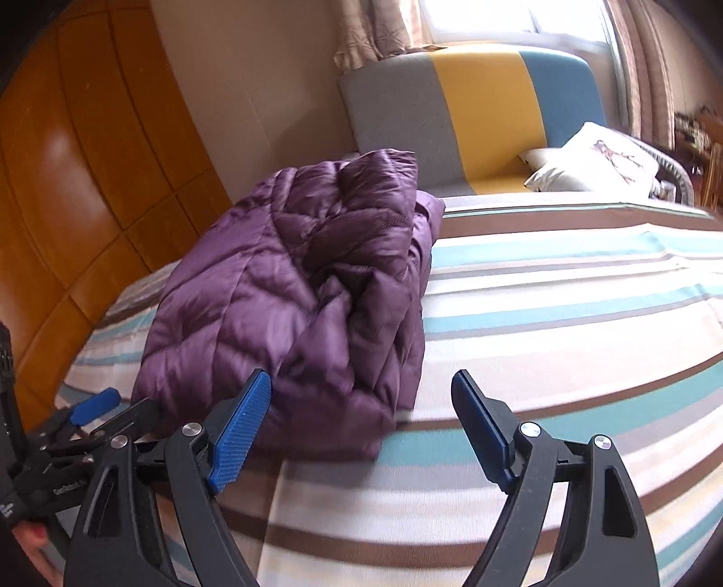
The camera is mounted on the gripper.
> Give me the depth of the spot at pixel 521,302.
8.6 in
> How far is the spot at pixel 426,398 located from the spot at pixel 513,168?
44.0 in
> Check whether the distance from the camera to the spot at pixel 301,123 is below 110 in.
Yes
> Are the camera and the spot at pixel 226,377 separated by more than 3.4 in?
Yes
